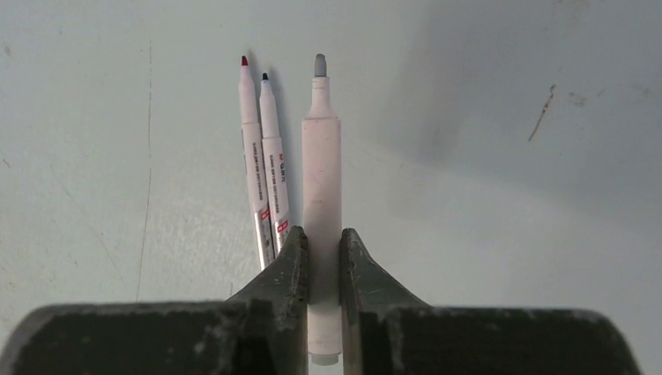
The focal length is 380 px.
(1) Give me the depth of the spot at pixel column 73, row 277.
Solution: roughly 10.7 inches
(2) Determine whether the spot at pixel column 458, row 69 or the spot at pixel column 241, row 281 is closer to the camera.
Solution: the spot at pixel column 458, row 69
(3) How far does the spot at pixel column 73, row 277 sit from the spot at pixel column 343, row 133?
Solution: roughly 9.0 inches
